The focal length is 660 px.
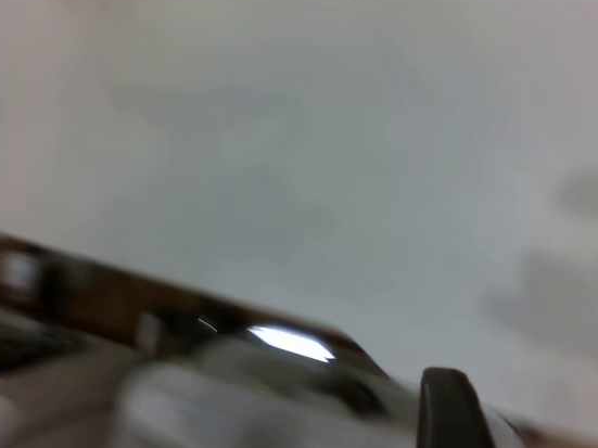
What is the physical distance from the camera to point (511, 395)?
0.38 m

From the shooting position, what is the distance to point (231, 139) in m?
0.44

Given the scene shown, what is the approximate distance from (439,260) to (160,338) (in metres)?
0.22

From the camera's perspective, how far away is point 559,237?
0.37 meters

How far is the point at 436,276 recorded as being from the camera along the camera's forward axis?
15.34 inches

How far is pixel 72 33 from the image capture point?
0.49 meters

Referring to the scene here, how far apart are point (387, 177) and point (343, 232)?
44 mm

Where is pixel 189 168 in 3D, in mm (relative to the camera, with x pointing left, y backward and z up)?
(76, -461, 39)

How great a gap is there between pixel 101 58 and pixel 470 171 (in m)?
0.28

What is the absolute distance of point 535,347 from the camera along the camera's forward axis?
1.223ft

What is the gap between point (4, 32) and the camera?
512mm

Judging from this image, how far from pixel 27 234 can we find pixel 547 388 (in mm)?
392

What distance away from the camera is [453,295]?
0.39m

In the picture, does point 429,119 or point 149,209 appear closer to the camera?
point 429,119

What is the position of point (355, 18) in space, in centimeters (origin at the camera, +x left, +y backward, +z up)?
(-3.5, -40.8, 12.6)

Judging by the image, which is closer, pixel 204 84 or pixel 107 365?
pixel 204 84

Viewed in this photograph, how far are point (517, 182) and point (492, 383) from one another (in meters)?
0.12

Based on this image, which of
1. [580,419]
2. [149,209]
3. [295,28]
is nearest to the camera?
[580,419]

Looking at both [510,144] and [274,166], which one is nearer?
[510,144]

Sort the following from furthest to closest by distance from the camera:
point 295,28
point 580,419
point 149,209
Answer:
point 149,209 → point 295,28 → point 580,419

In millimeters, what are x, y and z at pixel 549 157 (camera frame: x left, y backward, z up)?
(-139, -369, 37)

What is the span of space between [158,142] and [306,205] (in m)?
0.13

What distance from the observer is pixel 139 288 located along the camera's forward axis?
0.49 meters
